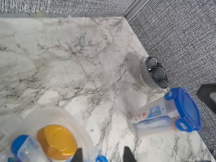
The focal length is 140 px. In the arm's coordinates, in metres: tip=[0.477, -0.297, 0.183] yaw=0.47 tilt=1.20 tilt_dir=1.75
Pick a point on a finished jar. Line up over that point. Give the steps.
Finished jar: pixel (156, 120)
Where the gripper would land: (67, 161)
Gap right in the image ≈ 0.222 m
Gap up in the image ≈ 0.092 m
Image right, in the arm's axes = (cos(yaw), sin(yaw)) = (cos(0.47), sin(0.47)) = (0.892, 0.453)
Image up, in the arm's axes = (-sin(yaw), cos(yaw)) = (-0.453, 0.892)
Move = gap right × image right + gap up × image up = 0.222 × (0.892, 0.453) + 0.092 × (-0.453, 0.892) = (0.156, 0.183) m
New position = tip + move = (0.477, -0.297) + (0.156, 0.183) = (0.633, -0.114) m
Length of the move = √(0.156² + 0.183²) = 0.240 m
Lined up already (within 0.02 m)? 0.240 ≥ 0.02, so no
